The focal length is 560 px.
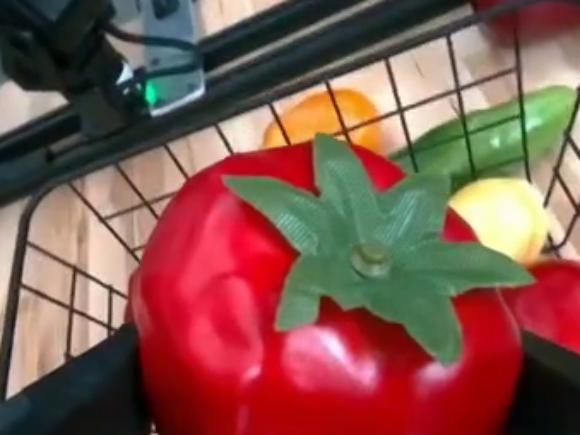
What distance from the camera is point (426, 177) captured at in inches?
3.66

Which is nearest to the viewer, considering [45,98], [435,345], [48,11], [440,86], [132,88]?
[435,345]

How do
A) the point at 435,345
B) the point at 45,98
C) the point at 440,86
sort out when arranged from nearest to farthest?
the point at 435,345 < the point at 440,86 < the point at 45,98

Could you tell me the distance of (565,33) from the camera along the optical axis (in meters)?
0.386

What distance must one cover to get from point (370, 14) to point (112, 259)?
0.916 feet

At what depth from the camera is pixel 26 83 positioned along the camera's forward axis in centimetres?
40.0

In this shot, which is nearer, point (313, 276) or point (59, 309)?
point (313, 276)

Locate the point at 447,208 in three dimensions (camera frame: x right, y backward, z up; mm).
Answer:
(26, -95, 1)

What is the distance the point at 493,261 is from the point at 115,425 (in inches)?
2.40

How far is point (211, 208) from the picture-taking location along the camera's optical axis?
0.288 ft

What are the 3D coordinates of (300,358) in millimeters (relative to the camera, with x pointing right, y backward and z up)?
(1, -74, -19)

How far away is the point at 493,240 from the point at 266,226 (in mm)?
210

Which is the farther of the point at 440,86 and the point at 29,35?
the point at 440,86

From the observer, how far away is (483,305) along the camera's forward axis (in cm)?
8.3

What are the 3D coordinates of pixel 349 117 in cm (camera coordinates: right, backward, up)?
(3.8, -36.0, 6.3)

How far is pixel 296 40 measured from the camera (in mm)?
469

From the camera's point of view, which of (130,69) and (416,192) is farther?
(130,69)

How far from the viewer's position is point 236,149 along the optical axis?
0.443 meters

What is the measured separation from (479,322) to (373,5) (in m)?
0.419

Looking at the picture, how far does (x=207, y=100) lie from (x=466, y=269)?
1.321 ft

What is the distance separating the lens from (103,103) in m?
0.432

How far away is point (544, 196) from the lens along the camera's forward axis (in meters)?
0.336

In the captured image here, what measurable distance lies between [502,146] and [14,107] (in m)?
0.496
